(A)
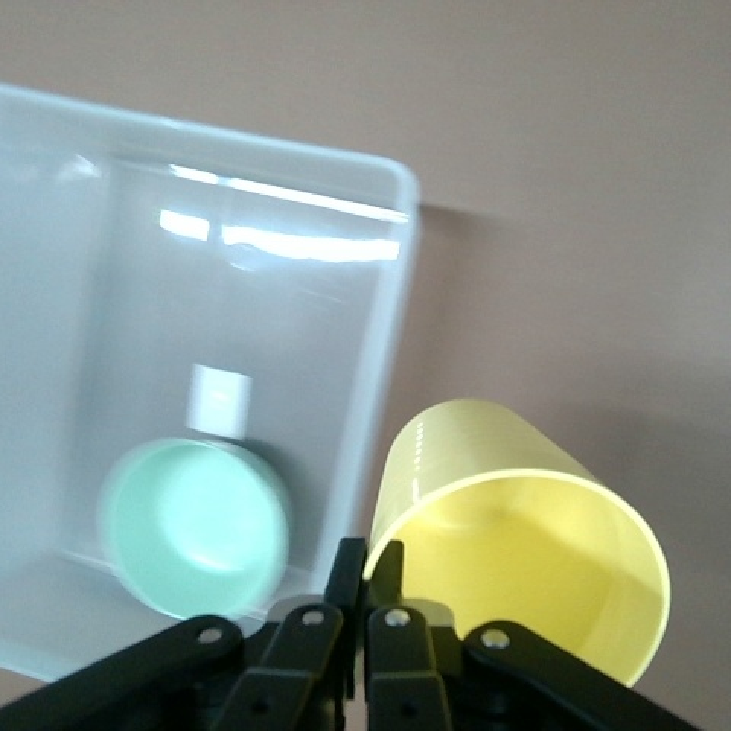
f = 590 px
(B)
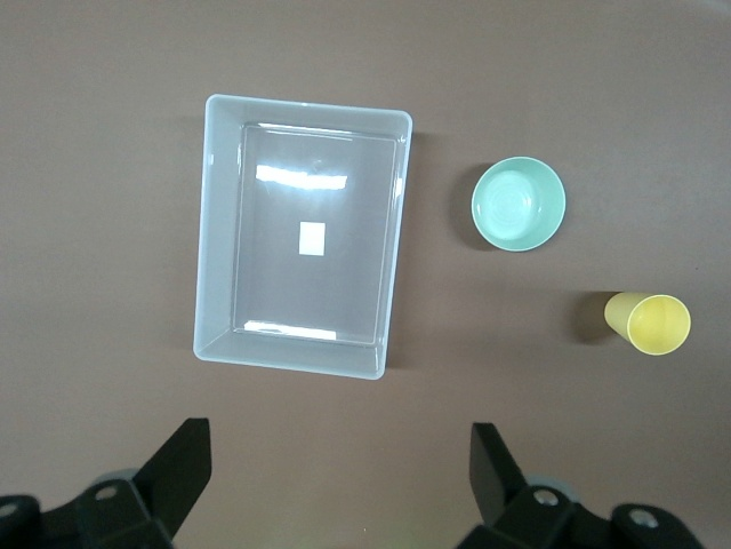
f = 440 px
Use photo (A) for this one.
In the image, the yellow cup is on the right.
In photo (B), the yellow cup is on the right.
